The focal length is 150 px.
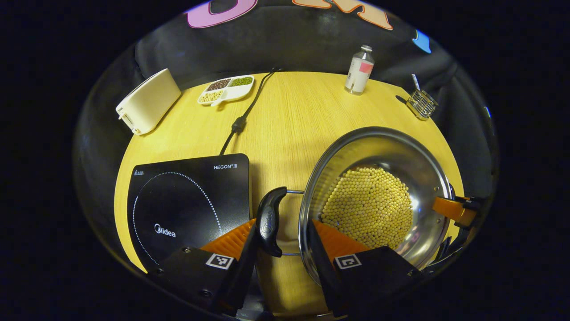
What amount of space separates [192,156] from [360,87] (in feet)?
1.496

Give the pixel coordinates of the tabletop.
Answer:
(285, 116)

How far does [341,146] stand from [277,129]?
0.147 meters

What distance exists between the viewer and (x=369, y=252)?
0.064 meters

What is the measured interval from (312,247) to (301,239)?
1.9 centimetres

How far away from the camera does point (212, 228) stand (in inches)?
5.24

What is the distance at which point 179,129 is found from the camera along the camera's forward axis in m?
0.282

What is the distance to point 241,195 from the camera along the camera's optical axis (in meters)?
0.155

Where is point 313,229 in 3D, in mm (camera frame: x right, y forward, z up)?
(26, 115, -69)

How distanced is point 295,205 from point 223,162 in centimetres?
12.1

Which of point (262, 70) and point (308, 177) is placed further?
point (262, 70)

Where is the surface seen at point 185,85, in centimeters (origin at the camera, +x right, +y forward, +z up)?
(-42.2, 40.8, 37.2)

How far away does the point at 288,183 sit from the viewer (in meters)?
0.211

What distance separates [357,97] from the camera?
1.079ft

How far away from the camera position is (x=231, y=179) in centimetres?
16.5

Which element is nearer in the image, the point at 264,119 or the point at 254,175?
the point at 254,175

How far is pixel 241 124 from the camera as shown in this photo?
26.2cm

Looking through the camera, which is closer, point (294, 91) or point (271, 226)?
point (271, 226)

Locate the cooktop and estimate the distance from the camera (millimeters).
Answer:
[187,200], 148 millimeters
